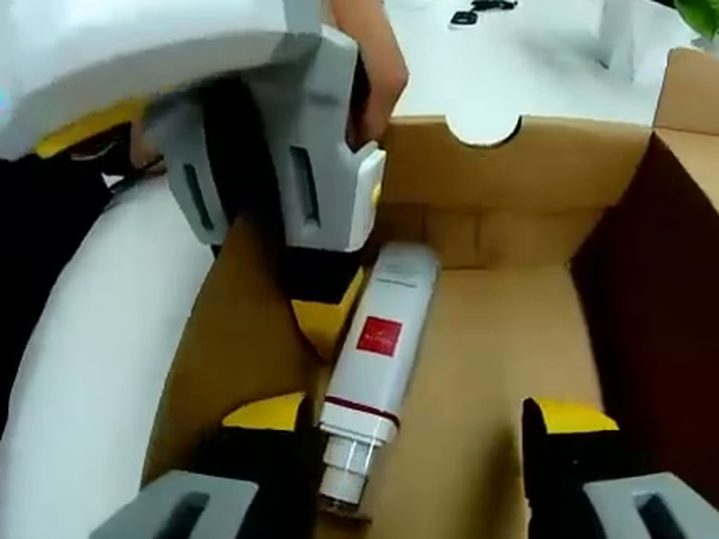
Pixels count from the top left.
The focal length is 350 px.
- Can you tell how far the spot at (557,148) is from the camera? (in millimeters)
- Maybe 116 millimeters.
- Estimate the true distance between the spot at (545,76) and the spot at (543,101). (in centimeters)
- Looks like 8.5 centimeters.
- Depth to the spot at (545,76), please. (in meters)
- The depth is 0.339 meters.
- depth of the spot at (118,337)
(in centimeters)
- That's 19.3 centimeters.
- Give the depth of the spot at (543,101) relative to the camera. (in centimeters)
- Close to 29.5 centimeters.
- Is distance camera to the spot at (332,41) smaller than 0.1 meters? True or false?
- True.
